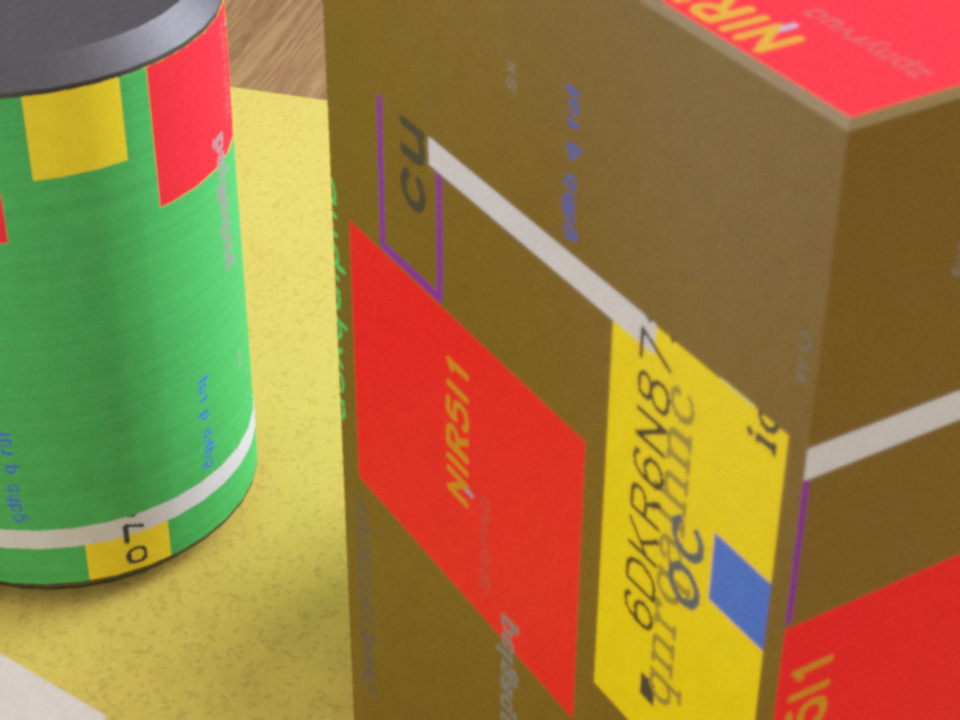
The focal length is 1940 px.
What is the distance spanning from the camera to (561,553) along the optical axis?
9.17 inches

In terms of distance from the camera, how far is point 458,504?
0.256m

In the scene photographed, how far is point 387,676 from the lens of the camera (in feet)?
0.980

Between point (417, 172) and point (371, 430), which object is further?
point (371, 430)

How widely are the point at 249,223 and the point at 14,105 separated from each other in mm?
175

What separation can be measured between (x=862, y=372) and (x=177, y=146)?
0.175 meters

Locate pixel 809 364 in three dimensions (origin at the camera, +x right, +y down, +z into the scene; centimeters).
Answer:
(3.0, 0.0, 17.7)

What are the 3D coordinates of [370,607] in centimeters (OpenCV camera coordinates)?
(-1.7, 3.8, 29.6)

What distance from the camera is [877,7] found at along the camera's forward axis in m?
0.181

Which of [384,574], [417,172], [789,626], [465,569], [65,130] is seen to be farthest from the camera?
[65,130]

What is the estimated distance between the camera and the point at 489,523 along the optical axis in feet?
0.816

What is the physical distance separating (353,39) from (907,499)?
0.306 feet

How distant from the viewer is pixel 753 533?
194 mm

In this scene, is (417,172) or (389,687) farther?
(389,687)

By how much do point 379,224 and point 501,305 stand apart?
1.21 inches

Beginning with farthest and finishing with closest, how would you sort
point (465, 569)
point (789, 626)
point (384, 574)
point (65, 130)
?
point (65, 130), point (384, 574), point (465, 569), point (789, 626)

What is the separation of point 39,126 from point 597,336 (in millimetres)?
134

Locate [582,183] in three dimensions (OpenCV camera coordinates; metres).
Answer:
(0.011, -0.018, 0.203)

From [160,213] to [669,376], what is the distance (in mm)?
153

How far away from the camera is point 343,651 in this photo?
0.354 metres

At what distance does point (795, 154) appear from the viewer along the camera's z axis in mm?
169

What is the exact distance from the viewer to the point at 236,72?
196.6cm
